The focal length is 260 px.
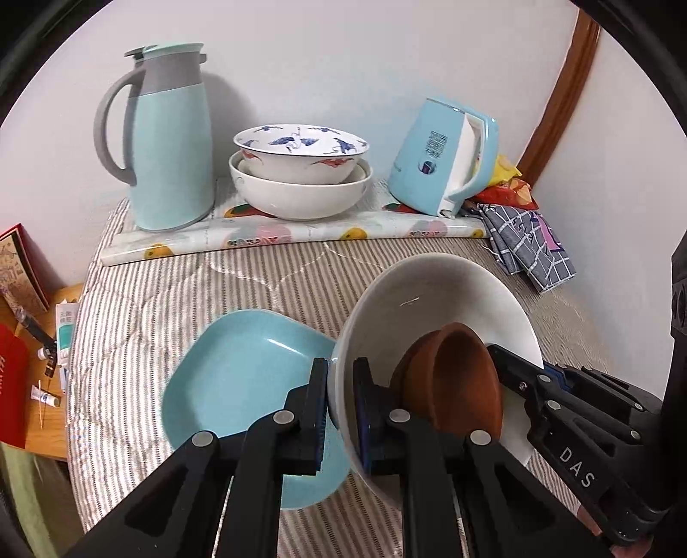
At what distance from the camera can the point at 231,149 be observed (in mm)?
357

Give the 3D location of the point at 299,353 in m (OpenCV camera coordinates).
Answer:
(-0.034, 0.048, 0.224)

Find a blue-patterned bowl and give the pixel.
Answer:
(301,150)

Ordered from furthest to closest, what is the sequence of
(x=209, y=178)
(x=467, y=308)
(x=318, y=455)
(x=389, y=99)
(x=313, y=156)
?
(x=389, y=99), (x=209, y=178), (x=313, y=156), (x=467, y=308), (x=318, y=455)

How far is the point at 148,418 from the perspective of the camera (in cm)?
16.7

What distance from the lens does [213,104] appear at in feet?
0.93

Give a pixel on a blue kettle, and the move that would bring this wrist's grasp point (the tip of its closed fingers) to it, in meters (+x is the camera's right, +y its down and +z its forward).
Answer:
(447, 159), offset (0.169, -0.253, 0.218)

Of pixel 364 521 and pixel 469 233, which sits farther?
pixel 469 233

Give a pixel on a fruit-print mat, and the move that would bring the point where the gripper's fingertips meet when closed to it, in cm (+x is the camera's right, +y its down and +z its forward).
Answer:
(258, 236), offset (-9.5, -10.7, 16.2)

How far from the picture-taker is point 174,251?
0.26 metres

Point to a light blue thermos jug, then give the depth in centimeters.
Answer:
[168, 146], 21.1 centimeters

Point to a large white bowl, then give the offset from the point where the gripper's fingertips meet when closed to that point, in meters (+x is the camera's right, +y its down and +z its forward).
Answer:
(434, 292), offset (0.052, -0.038, 0.008)

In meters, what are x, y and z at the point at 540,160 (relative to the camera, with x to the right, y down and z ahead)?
(0.591, -0.406, 0.525)

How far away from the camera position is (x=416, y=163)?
37.8cm

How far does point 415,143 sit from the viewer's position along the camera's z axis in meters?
0.36

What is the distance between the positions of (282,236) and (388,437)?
10.65 inches

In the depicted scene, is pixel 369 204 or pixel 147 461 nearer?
pixel 147 461

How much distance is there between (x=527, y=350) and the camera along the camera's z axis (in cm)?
12.3

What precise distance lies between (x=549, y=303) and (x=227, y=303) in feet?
1.78

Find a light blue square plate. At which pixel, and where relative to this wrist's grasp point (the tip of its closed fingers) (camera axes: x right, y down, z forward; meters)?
[241,386], offset (-0.081, 0.039, 0.070)

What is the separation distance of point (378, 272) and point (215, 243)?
0.656ft

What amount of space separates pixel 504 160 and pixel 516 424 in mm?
578

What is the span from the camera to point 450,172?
0.36m
